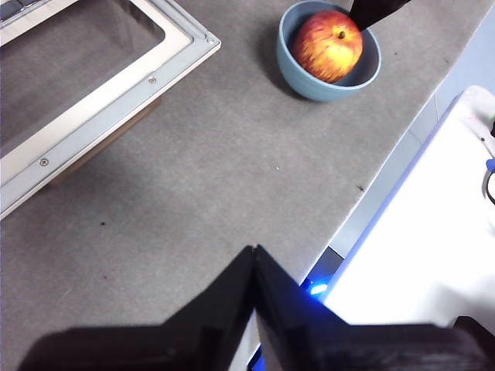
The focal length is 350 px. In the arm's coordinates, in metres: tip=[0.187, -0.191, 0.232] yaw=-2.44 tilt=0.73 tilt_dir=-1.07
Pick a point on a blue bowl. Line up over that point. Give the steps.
Blue bowl: pixel (310, 86)
Where the gripper would land: (212, 299)
Offset right in the picture ≈ 0.094 m
Offset up in the picture ≈ 0.218 m
Picture right, in the arm's axes = (cos(yaw), sin(yaw)) = (cos(-2.44), sin(-2.44)) = (-0.764, -0.645)
Picture up, in the arm's axes = (-sin(yaw), cos(yaw)) = (0.645, -0.764)
Move = offset right × picture right + offset up × picture up = 0.094 × (-0.764, -0.645) + 0.218 × (0.645, -0.764) = (0.069, -0.227) m
New position = tip + move = (0.187, -0.191) + (0.069, -0.227) = (0.256, -0.418) m
Length of the move = √(0.069² + (-0.227)²) = 0.237 m
Lined up to begin with (within 0.02 m)? 0.237 ≥ 0.02, so no
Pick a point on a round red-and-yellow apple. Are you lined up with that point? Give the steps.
Round red-and-yellow apple: pixel (327, 49)
Where the gripper would land: (212, 299)
Offset right in the picture ≈ 0.105 m
Offset up in the picture ≈ 0.244 m
Picture right, in the arm's axes = (cos(yaw), sin(yaw)) = (cos(-2.44), sin(-2.44)) = (-0.764, -0.645)
Picture up, in the arm's axes = (-sin(yaw), cos(yaw)) = (0.645, -0.764)
Move = offset right × picture right + offset up × picture up = 0.105 × (-0.764, -0.645) + 0.244 × (0.645, -0.764) = (0.077, -0.254) m
New position = tip + move = (0.187, -0.191) + (0.077, -0.254) = (0.264, -0.445) m
Length of the move = √(0.077² + (-0.254)²) = 0.265 m
Lined up (within 0.02 m)? 0.265 ≥ 0.02, so no
